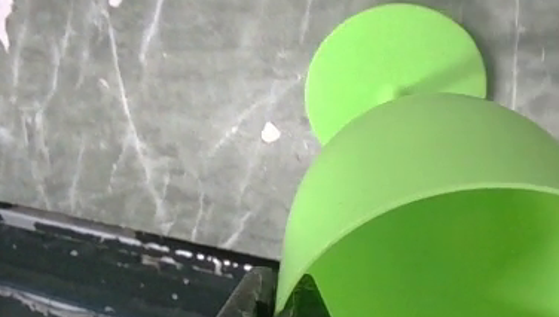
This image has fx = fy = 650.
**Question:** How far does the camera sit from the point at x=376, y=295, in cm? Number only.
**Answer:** 16.7

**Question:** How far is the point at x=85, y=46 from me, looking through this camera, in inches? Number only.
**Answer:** 14.1

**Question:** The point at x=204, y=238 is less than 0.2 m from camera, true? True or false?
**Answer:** false

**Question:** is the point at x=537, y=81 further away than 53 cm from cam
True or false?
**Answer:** false

